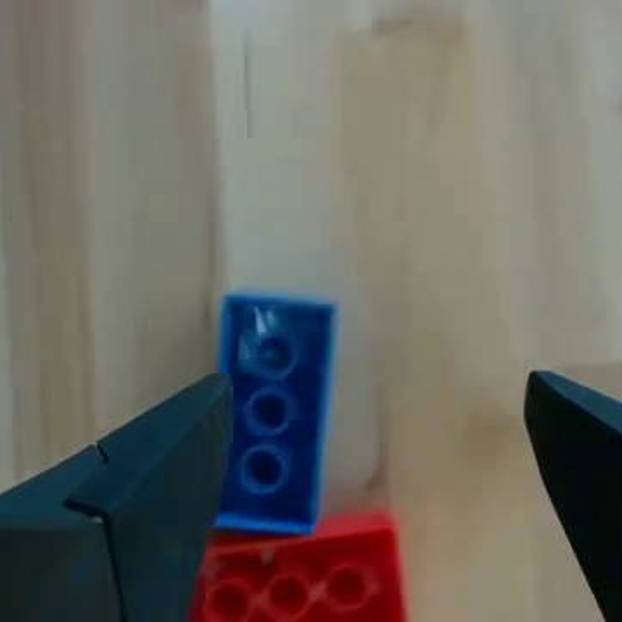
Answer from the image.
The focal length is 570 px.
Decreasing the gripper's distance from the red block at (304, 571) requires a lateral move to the left.
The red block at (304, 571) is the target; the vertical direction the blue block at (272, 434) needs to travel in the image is down.
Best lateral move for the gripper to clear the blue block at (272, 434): right.
